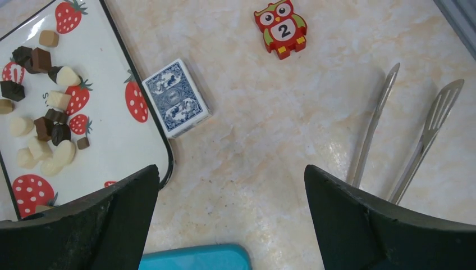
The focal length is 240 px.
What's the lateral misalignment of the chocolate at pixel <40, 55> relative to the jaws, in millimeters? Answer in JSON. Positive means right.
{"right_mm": -308}
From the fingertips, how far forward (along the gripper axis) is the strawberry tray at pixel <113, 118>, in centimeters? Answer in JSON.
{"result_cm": 17.2}
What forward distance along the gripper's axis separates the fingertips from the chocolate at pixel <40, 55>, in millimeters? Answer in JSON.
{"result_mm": 263}
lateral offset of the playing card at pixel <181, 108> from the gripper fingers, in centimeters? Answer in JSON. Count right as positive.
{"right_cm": -7.1}
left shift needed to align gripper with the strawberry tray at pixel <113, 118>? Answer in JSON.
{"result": true}
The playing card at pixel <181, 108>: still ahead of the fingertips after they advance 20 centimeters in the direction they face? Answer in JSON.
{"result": false}
